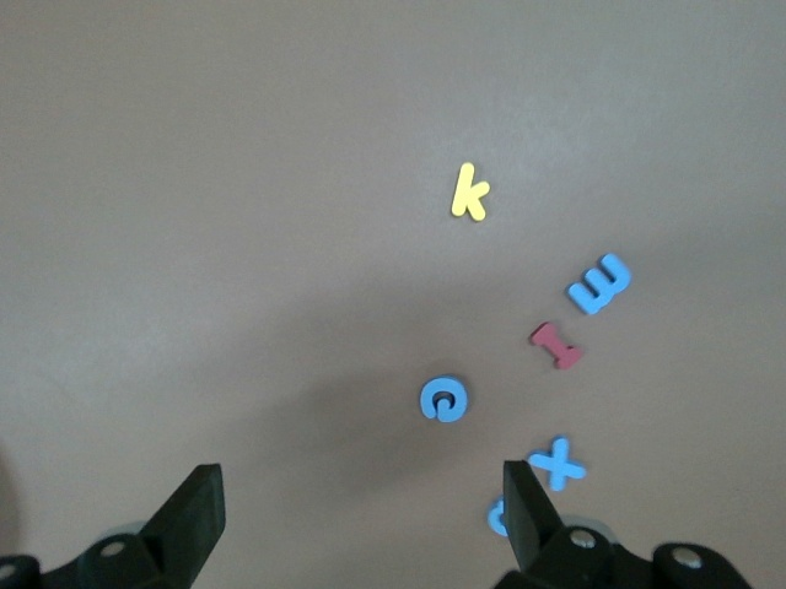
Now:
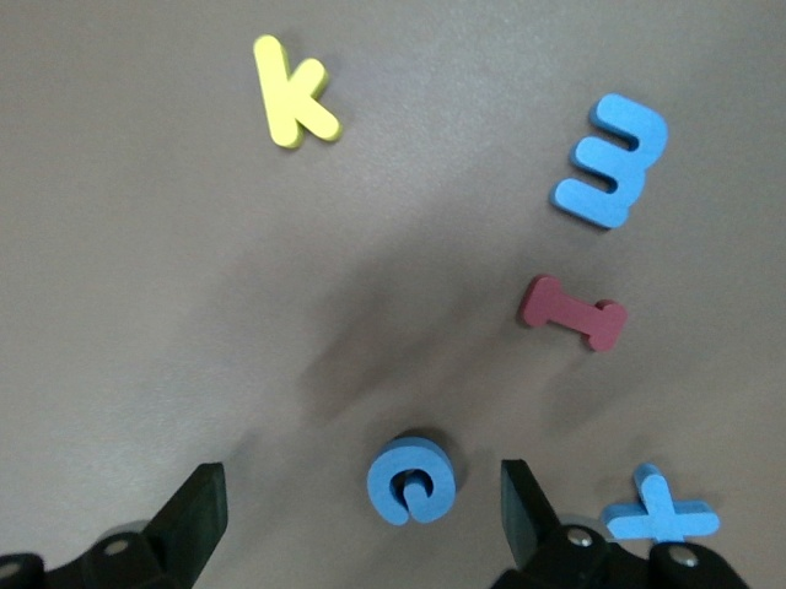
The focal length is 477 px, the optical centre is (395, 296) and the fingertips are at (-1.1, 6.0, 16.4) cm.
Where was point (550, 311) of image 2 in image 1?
[545, 340]
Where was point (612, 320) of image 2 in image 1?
[572, 356]
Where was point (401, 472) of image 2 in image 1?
[441, 391]
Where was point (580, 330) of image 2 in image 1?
[555, 355]
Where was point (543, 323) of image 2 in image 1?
[539, 345]
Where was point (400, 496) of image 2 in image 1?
[436, 404]
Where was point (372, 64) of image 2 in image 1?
[510, 194]
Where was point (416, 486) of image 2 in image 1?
[446, 401]
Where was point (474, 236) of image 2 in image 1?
[524, 291]
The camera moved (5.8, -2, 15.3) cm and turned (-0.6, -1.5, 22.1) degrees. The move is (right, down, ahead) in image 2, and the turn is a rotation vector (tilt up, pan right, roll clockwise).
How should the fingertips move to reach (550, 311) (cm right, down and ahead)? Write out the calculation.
Same point in image 1: (545, 340)
Lens distortion: small
Without the rotation = (545, 340) rotated by (0.6, 1.5, -22.1) degrees = (563, 273)
Disparity in y = 273 - 311 = -38 px
Pixels from centre = 273 - 296 = -23 px
Depth = (focal length * move down - pixels from centre * move ahead) / disparity = (477 * (-2) - (-23) * 15.3) / (-38) = (-954 - (-351.9)) / (-38) = -602.1 / (-38) = 15.8 cm
Right of the camera = (x - centre x) * depth / focal length = (550 - 395) * 15.8 / 477 = 5.1 cm
Down from the camera = (y - centre y) * depth / focal length = (311 - 296) * 15.8 / 477 = 0.5 cm
Offset = (right, down, depth) - fingertips = (5.1, 0.5, 15.8) - (-1.1, 6.0, 16.4) = (6.2, -5.5, -0.6) cm
Between the fingers? no
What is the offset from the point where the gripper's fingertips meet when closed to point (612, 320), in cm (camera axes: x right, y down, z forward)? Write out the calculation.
Same point in image 1: (572, 356)
Lens distortion: small
Without the rotation = (572, 356) rotated by (0.6, 1.5, -22.1) degrees = (595, 278)
Disparity in y = 278 - 320 = -42 px
Pixels from centre = 278 - 296 = -18 px
Depth = (focal length * move down - pixels from centre * move ahead) / disparity = (477 * (-2) - (-18) * 15.3) / (-42) = (-954 - (-275.4)) / (-42) = -678.6 / (-42) = 16.2 cm
Right of the camera = (x - centre x) * depth / focal length = (612 - 395) * 16.2 / 477 = 7.4 cm
Down from the camera = (y - centre y) * depth / focal length = (320 - 296) * 16.2 / 477 = 0.8 cm
Offset = (right, down, depth) - fingertips = (7.4, 0.8, 16.2) - (-1.1, 6.0, 16.4) = (8.5, -5.2, -0.2) cm
Between the fingers? no
